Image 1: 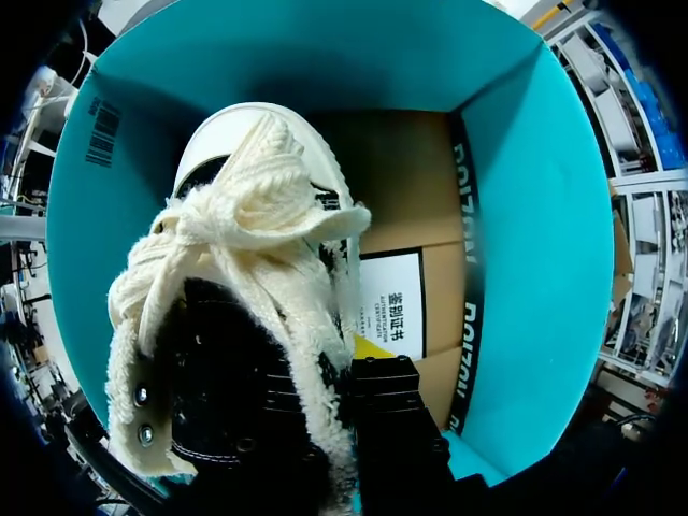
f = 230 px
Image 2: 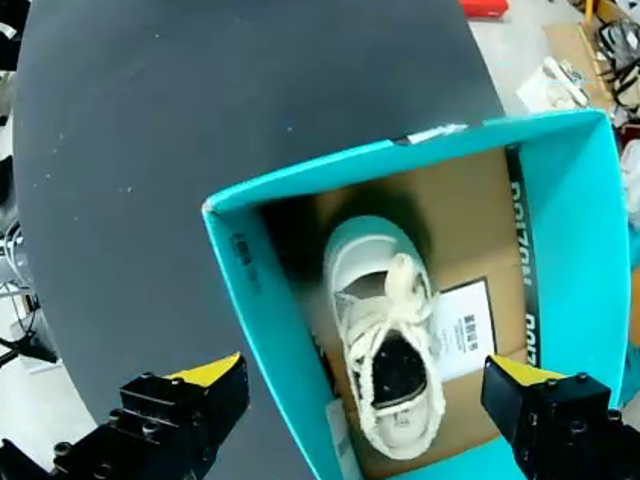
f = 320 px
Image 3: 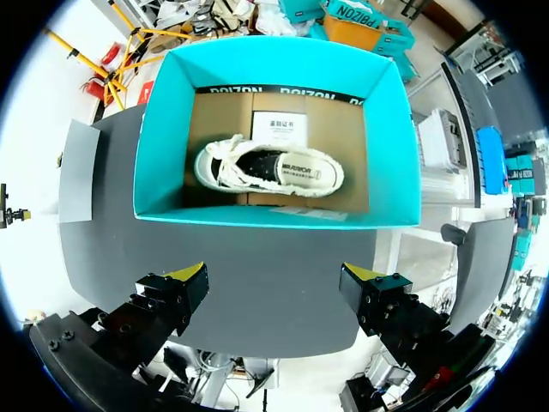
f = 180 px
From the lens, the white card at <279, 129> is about 34.6 cm away.
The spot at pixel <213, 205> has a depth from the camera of 34.3 cm.
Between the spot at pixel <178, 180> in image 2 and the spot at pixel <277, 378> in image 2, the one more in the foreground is the spot at pixel <277, 378> in image 2.
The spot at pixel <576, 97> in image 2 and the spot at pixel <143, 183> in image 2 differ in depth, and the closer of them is the spot at pixel <143, 183> in image 2.
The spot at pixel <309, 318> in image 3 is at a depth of 35.4 cm.
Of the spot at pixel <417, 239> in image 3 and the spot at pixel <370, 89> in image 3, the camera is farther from the spot at pixel <417, 239> in image 3.
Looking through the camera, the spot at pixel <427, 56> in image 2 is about 30.3 cm away.
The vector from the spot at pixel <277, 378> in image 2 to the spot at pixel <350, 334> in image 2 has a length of 8.0 cm.
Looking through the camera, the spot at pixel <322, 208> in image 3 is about 34.4 cm away.
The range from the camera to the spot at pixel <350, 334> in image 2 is 24.9 cm.
